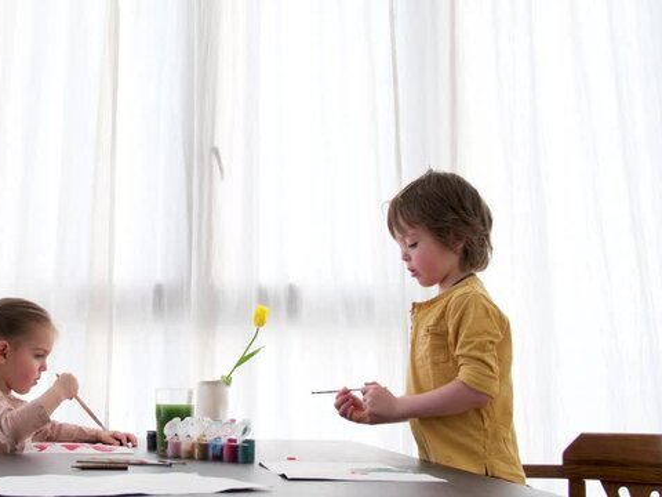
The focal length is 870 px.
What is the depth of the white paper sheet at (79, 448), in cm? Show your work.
Opposite edges: (24, 447), (135, 449)
Physical size ≈ 18.5 cm
Size in pixels = √((135 − 24)² + (449 − 447)²) = 111 px
Depth = focal length × physical size ÷ size in pixels = 870 × 18.5 ÷ 111 = 145.0 cm
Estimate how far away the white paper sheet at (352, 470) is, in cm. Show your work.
Opposite edges: (260, 463), (445, 481)
Physical size ≈ 23.1 cm
Size in pixels = √((445 − 260)² + (481 − 463)²) = 186 px
Depth = focal length × physical size ÷ size in pixels = 870 × 23.1 ÷ 186 = 108.0 cm
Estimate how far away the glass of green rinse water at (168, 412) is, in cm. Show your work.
Opposite edges: (164, 388), (164, 454)
Physical size ≈ 11.0 cm
Size in pixels = 454 − 388 = 66 px
Depth = focal length × physical size ÷ size in pixels = 870 × 11.0 ÷ 66 = 145.0 cm
